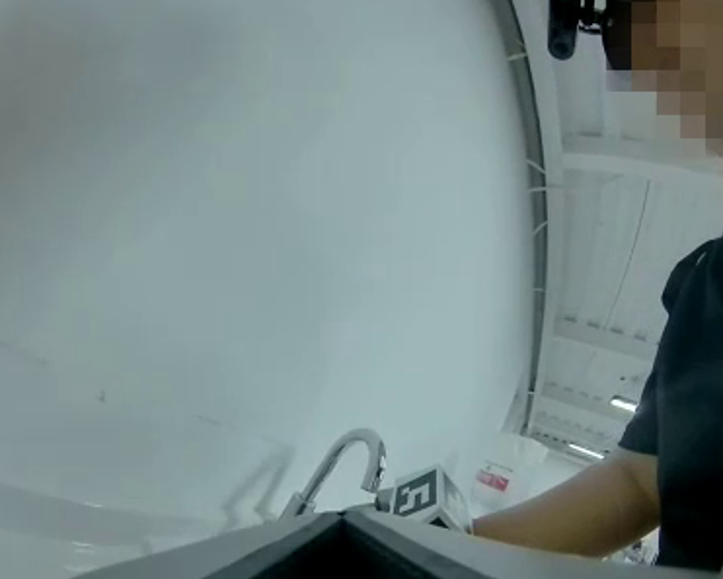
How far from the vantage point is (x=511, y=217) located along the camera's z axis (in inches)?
58.77

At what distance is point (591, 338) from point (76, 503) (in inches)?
143.82

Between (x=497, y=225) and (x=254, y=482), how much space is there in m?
1.330

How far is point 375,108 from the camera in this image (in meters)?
0.562

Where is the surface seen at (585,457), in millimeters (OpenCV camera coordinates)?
(4921, 3243, 4866)

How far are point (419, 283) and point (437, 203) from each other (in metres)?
0.222

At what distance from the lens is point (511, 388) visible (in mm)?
2561

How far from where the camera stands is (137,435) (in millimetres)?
260

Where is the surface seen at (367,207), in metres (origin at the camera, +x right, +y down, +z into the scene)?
(0.012, -0.154, 0.569)

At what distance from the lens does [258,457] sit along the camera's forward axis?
403mm

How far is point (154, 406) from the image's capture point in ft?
0.920

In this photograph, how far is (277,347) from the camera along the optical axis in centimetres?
42.8

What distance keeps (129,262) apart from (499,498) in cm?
142.5

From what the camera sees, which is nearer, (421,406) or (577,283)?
(421,406)

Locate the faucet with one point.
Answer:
[373, 451]

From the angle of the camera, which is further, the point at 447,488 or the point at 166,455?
the point at 166,455

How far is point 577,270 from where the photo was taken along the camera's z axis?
2.312m

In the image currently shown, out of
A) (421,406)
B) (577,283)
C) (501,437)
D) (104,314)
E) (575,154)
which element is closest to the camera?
(104,314)
